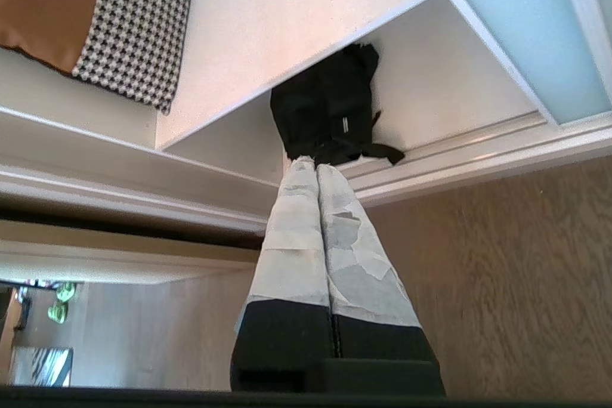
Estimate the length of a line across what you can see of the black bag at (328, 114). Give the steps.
Real size ≈ 29.0 cm
Edges: (278, 128), (371, 104)
Apparent size = √((371 − 278)² + (128 − 104)²) = 96 px
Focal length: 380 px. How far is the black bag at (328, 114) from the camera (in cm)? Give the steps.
Depth = focal length × real size / apparent size = 380 × 29.0 / 96 = 114.8 cm
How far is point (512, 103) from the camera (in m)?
0.83
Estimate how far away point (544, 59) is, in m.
0.55
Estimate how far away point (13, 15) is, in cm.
68.6
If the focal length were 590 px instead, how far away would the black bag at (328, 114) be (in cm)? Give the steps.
Depth = focal length × real size / apparent size = 590 × 29.0 / 96 = 178.2 cm
